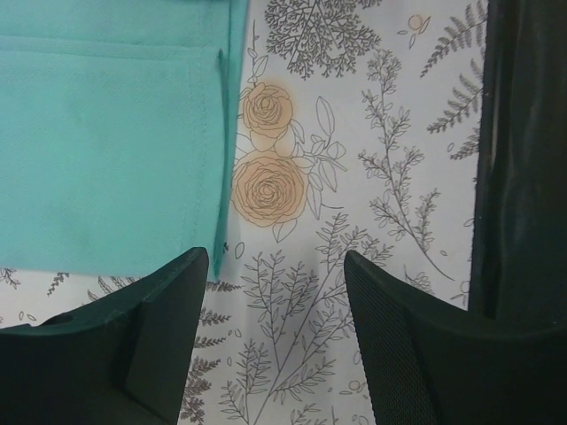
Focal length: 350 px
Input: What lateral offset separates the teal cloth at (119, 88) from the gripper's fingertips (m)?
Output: 0.080 metres to the left
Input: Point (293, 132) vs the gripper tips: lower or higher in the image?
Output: higher
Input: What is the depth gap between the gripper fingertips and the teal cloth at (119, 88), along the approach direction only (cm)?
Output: 8.0 centimetres
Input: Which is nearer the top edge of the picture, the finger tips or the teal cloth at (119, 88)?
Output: the teal cloth at (119, 88)
